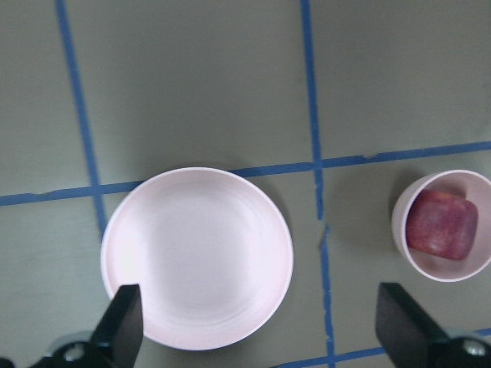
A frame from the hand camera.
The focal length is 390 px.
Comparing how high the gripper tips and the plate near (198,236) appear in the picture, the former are lower.
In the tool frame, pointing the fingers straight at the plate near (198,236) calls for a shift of 52 mm to the left and 56 mm down.
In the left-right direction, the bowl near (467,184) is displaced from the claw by 243 mm to the right.
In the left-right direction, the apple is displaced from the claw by 203 mm to the right.
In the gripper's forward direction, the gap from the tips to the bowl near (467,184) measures 281 mm.
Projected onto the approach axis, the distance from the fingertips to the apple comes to 248 mm.
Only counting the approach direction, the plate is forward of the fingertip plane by 260 mm.
